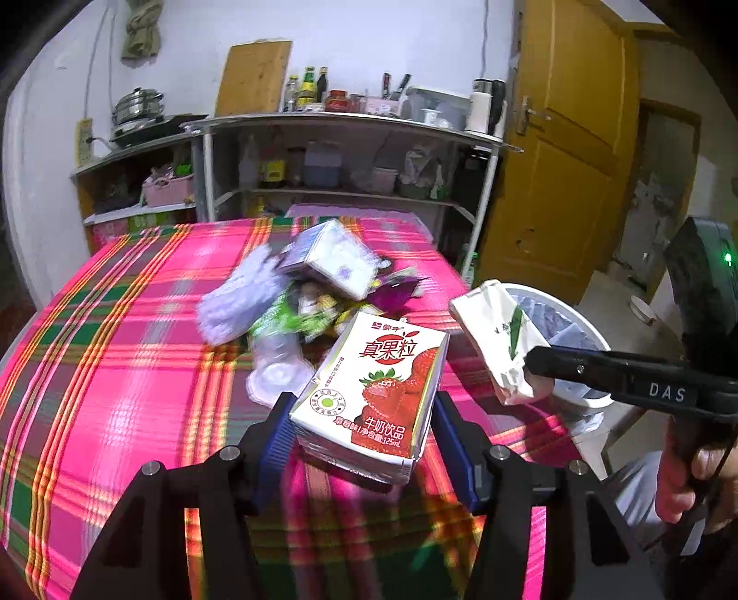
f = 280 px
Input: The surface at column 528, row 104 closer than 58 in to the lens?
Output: yes
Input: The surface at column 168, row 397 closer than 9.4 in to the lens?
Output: yes
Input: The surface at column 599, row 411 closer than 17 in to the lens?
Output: yes
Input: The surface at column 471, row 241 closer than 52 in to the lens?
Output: yes
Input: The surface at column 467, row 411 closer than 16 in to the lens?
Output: yes
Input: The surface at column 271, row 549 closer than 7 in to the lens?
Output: yes
